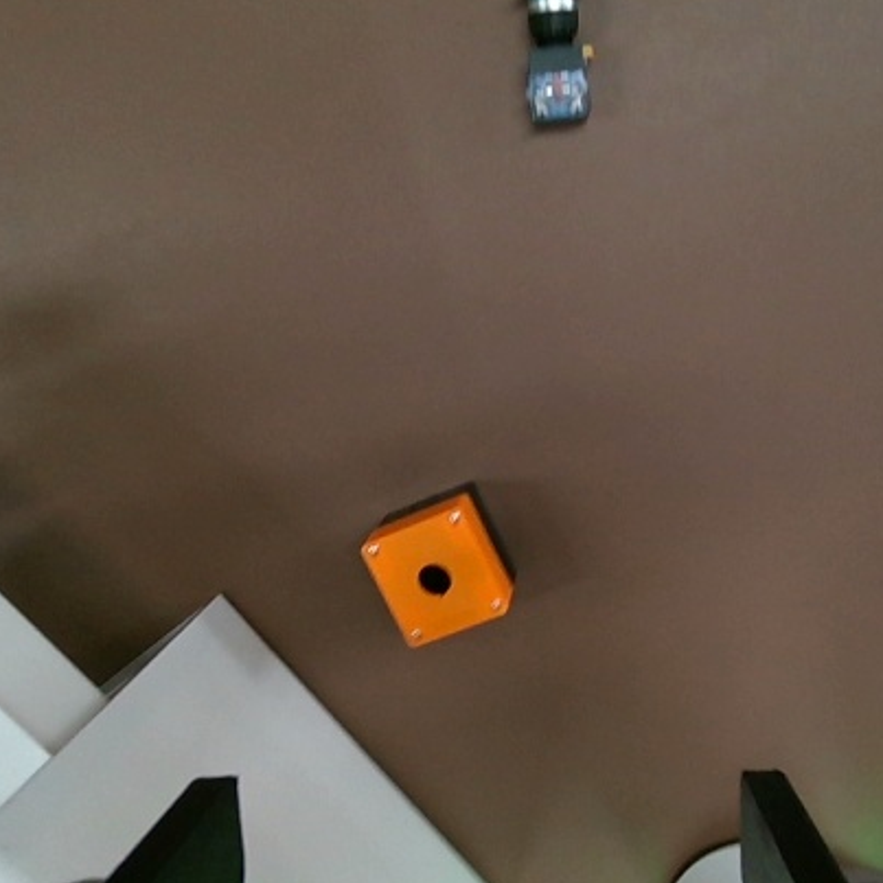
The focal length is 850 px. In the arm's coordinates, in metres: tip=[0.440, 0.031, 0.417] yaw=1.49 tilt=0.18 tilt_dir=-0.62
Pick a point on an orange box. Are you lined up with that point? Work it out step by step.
Orange box: pixel (439, 564)
Spot straight below the gripper: (585, 396)
Error right in the picture ≈ -0.092 m
Error up in the picture ≈ -0.099 m
Picture right, in the arm's axes = (cos(yaw), sin(yaw)) = (cos(1.49), sin(1.49)) = (0.081, 0.997)
Picture up, in the arm's axes = (-sin(yaw), cos(yaw)) = (-0.997, 0.081)
Move = error right × picture right + error up × picture up = -0.092 × (0.081, 0.997) + (-0.099) × (-0.997, 0.081) = (0.091, -0.100) m
Goal = tip + move = (0.440, 0.031) + (0.091, -0.100) = (0.531, -0.069) m
Distance to move = √(0.091² + (-0.100)²) = 0.135 m
Lined up (within 0.02 m)? 0.135 ≥ 0.02, so no
